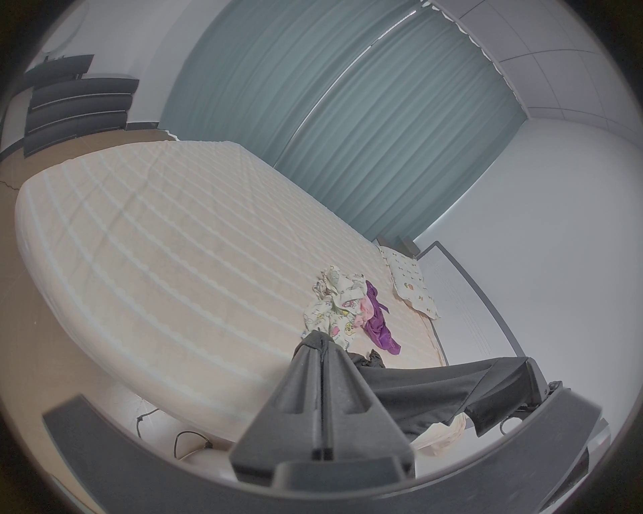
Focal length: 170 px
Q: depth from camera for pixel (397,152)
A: 1.4 m.
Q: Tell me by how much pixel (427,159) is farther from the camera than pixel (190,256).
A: 1.0 m.
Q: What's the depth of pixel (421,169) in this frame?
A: 1.5 m.
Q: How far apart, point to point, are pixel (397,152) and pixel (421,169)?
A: 0.3 m.
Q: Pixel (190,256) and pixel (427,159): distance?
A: 2.0 m.
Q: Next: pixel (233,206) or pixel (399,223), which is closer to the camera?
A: Pixel (233,206).
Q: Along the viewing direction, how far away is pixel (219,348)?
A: 0.3 m.
